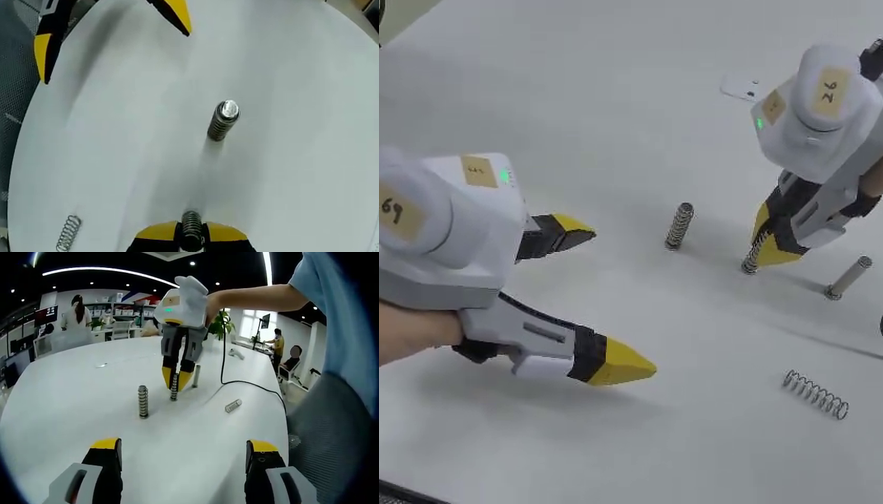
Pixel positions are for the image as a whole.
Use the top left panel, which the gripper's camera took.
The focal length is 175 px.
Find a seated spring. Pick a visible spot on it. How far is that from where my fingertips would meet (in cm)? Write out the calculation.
Where the fingertips would meet: at (193, 227), depth ≈ 12.5 cm
Seated spring: at (223, 122), depth ≈ 10.3 cm
Forward = object depth − fingertip depth = 10.3 − 12.5 = -2.2 cm
Right of the fingertips ≈ 1.7 cm
Down from the fingertips ≈ -7.7 cm
Straight-line distance = √(forward² + right² + down²) = √((-2.2)² + 1.7² + (-7.7)²) = 8.2 cm
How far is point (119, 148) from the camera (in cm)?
15.5
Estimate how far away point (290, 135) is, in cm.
15.6
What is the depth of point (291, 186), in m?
0.147
